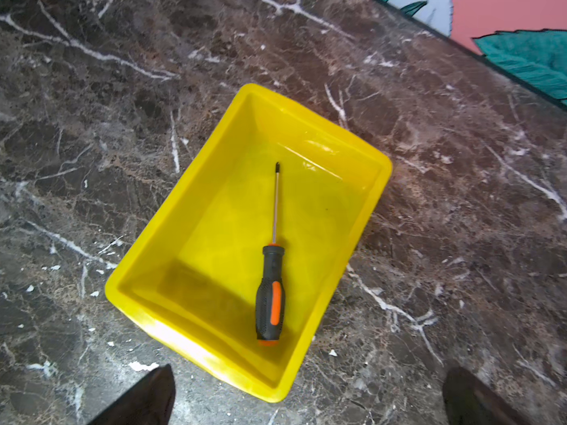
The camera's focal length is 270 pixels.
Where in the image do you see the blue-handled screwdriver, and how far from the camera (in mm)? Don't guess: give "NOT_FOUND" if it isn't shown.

NOT_FOUND

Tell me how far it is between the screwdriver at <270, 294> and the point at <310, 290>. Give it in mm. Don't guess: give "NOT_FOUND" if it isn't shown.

53 mm.

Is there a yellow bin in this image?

Yes.

